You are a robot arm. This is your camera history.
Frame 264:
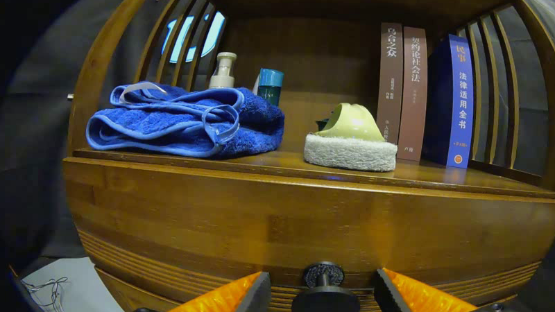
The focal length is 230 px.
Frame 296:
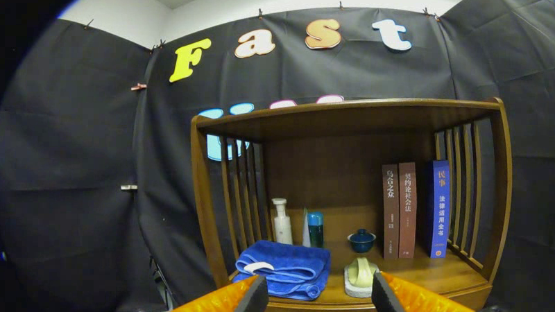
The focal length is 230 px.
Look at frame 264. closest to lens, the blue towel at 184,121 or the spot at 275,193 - the spot at 275,193
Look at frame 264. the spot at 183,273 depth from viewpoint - 13.9 centimeters
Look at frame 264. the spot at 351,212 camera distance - 11.7 centimeters
